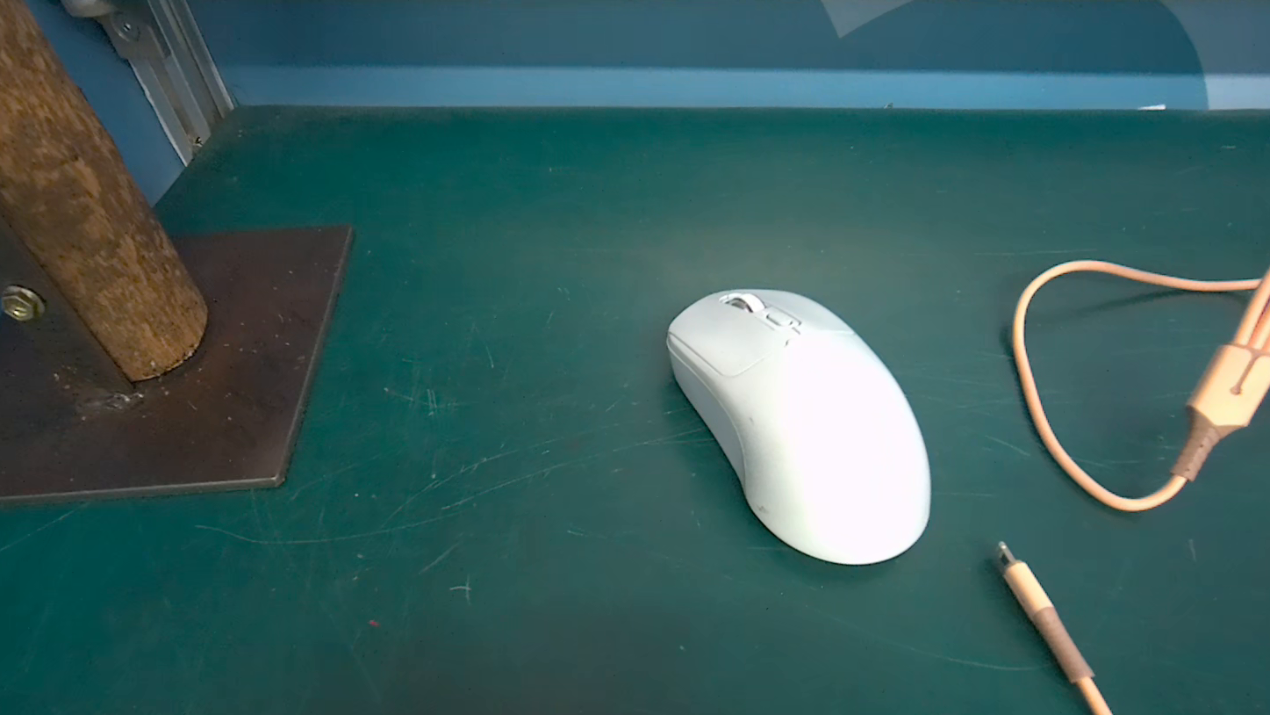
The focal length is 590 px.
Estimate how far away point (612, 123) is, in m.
0.357
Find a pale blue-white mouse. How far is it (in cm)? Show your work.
Location: (800, 420)
Edges: (733, 290), (890, 558)
Span in pixels = √((890 - 733)² + (558 - 290)²) = 311 px
Real span ≈ 9.9 cm
Distance = focal length · real span / span in pixels = 590 · 9.9 / 311 = 18.8 cm
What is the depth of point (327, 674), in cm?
16.8
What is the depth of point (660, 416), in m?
0.222
